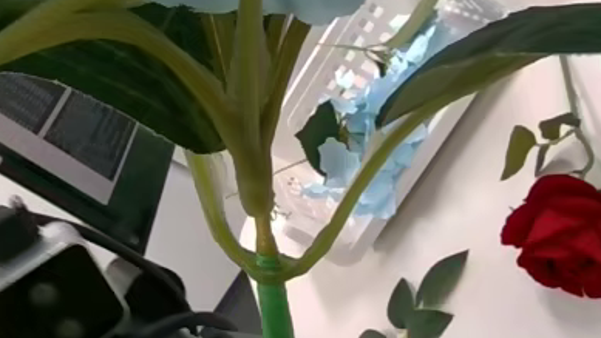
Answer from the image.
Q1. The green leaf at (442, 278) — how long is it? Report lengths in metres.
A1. Roughly 0.063 meters at its longest.

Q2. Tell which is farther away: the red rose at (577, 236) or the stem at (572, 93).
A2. Farther: the stem

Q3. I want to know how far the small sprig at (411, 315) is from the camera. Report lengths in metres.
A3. Maybe 0.612 meters.

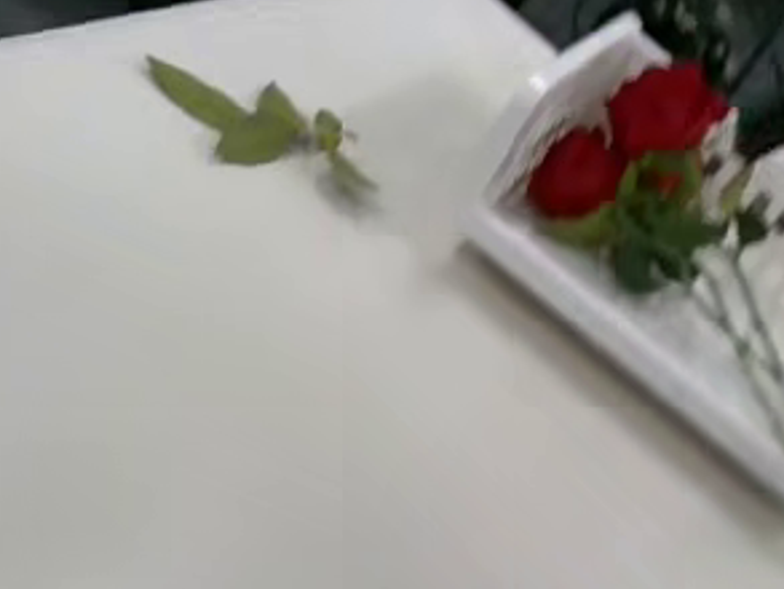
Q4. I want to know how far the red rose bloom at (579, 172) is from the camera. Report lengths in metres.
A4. Maybe 0.762 meters.

